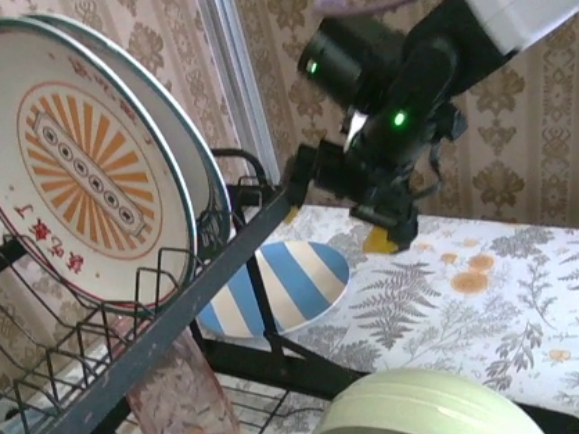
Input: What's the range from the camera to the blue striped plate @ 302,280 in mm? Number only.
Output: 698
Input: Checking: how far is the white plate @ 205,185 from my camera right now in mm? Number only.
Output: 343
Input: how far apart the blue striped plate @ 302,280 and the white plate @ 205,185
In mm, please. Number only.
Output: 371
